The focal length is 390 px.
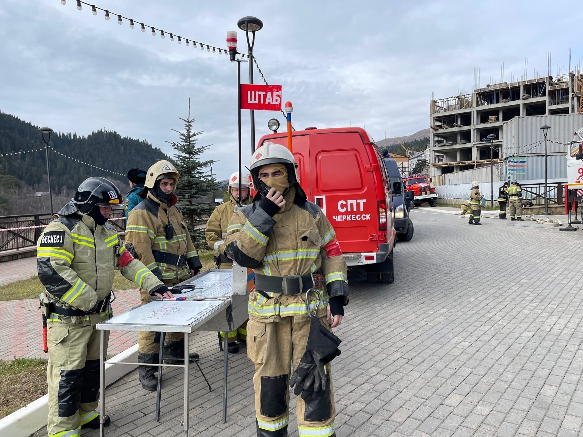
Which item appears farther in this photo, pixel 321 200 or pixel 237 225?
pixel 321 200

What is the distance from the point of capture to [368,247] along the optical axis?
6203mm

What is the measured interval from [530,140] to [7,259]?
3757cm

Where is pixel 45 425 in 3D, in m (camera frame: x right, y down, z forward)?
(-1.90, 1.60, 3.04)

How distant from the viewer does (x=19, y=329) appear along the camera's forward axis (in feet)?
18.1

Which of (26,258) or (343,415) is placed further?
(26,258)

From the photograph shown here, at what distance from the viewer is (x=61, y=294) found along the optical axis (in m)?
2.61

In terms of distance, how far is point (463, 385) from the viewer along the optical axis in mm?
3531

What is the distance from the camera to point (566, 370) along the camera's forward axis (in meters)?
3.77

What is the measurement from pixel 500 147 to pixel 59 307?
67.0 meters

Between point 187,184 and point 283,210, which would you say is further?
point 187,184

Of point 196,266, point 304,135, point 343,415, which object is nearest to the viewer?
point 343,415

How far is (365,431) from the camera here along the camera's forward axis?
2.89m

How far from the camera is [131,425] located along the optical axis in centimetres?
306

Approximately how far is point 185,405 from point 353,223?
4196 millimetres

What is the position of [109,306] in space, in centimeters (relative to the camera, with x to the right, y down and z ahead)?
(-141, 68, 307)

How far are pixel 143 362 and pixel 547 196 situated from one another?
28.0m

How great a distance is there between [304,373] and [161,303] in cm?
142

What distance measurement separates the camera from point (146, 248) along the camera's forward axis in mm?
3617

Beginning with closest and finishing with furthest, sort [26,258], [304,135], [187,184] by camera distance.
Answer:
[304,135] → [187,184] → [26,258]

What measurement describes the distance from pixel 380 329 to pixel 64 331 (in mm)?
3723

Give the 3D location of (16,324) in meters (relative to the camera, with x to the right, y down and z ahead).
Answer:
(-4.01, 1.55, 5.75)

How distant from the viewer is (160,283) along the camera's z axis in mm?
3178
